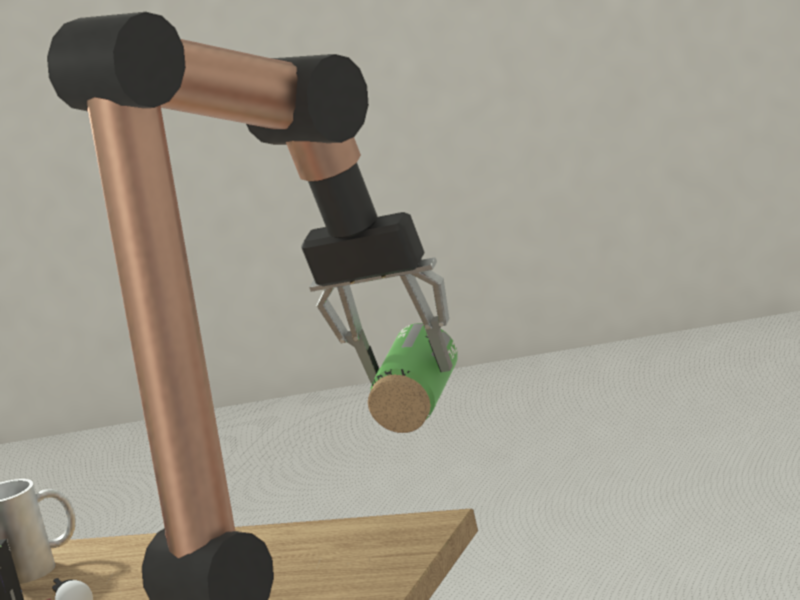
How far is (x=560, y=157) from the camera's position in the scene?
5.796 meters

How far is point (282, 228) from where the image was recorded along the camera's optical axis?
595.5 centimetres

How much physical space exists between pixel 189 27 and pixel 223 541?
388.4 cm

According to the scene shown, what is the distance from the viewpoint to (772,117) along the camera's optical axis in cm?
569.2

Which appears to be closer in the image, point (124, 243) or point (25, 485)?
point (124, 243)

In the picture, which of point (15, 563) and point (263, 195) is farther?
point (263, 195)

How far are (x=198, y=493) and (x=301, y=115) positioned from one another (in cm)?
36.2

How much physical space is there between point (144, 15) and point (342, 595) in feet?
2.238

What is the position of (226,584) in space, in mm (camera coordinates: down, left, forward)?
(255, 156, 2075)

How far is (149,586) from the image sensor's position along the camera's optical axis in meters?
2.114

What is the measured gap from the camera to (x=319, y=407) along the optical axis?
5938 mm

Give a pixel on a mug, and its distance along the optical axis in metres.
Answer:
(30, 528), 2.596 metres

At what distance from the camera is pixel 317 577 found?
2426mm

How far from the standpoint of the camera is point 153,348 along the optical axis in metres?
2.045

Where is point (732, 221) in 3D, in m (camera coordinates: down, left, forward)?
(-0.196, -0.831, 5.784)

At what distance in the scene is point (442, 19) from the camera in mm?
5734

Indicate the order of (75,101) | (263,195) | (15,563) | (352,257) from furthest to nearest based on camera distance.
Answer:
(263,195)
(15,563)
(352,257)
(75,101)

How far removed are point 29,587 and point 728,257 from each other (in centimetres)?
348.2
